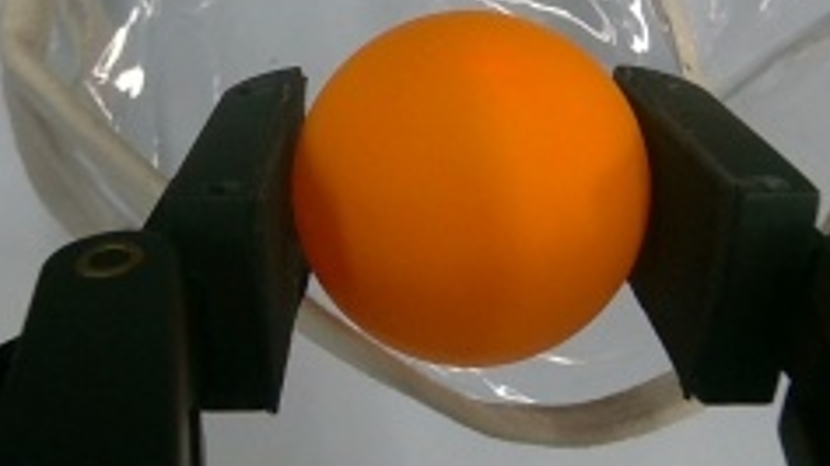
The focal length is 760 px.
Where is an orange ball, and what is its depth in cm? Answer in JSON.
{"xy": [471, 166], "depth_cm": 8.4}
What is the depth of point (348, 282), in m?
0.09
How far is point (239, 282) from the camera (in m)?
0.08
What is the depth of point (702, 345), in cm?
8.1
